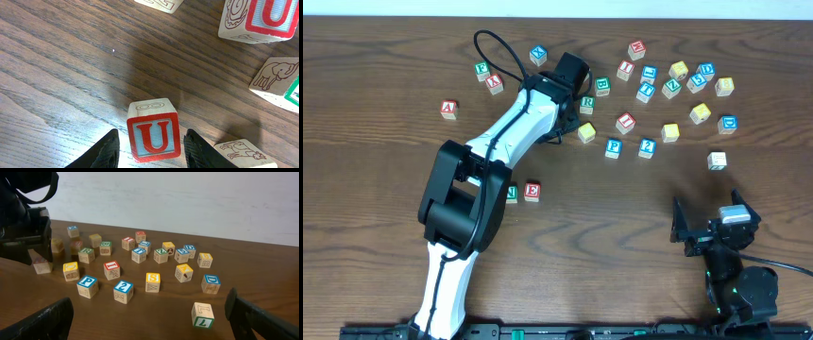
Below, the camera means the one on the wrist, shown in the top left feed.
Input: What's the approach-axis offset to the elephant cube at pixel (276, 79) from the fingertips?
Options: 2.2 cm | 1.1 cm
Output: 2.2 cm
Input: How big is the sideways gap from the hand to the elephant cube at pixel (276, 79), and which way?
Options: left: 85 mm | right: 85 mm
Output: right: 85 mm
